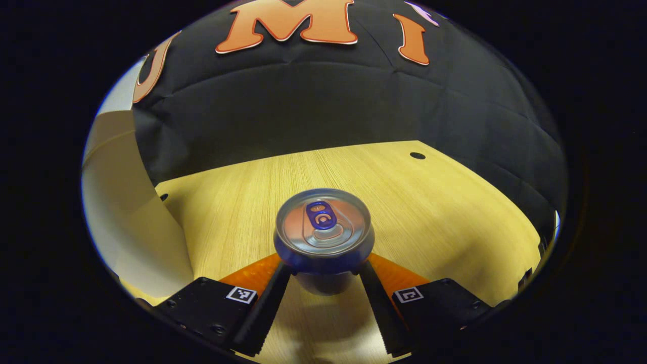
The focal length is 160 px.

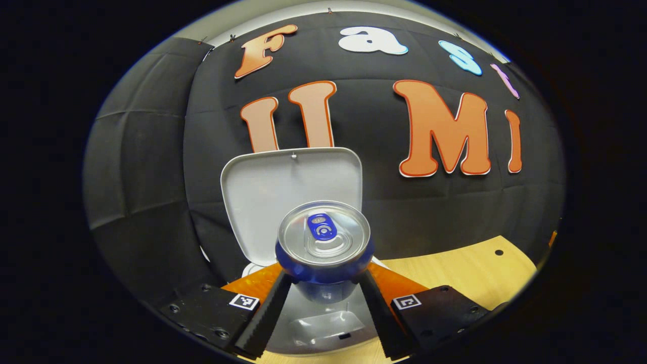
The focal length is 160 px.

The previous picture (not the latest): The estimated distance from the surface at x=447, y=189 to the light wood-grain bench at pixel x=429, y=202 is 9.4 centimetres.
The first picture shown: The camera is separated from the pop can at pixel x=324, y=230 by 9.4 centimetres.
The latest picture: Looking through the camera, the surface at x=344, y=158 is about 24.8 centimetres away.
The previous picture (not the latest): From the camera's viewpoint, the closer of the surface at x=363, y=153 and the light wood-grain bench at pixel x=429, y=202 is the light wood-grain bench at pixel x=429, y=202.
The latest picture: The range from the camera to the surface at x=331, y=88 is 36.7 centimetres.
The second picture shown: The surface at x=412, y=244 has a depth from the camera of 51.6 centimetres.
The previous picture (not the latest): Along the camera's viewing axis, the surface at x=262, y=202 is 32.9 centimetres out.
